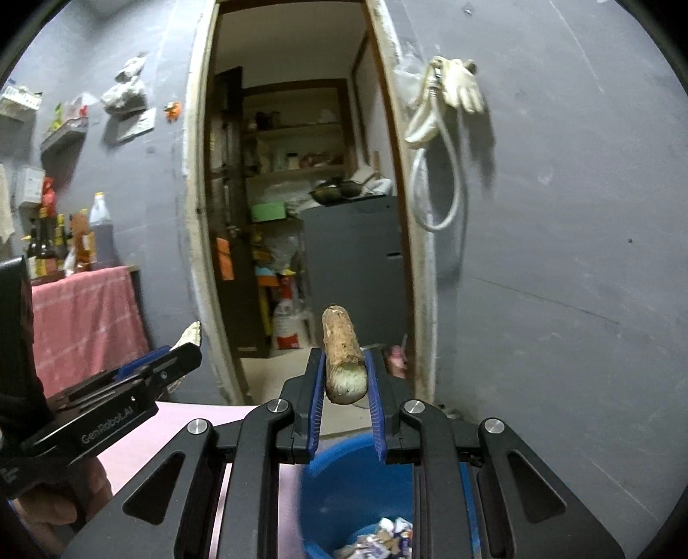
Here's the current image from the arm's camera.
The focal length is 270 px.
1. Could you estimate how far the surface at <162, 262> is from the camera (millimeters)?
700 millimeters.
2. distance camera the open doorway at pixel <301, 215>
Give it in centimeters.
110.5 centimeters.
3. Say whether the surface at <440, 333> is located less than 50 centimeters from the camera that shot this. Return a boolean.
False
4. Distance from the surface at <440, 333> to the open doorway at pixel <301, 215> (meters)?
0.739 meters.
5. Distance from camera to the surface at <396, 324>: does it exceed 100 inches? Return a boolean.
False
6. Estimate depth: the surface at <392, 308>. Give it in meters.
1.254 meters.
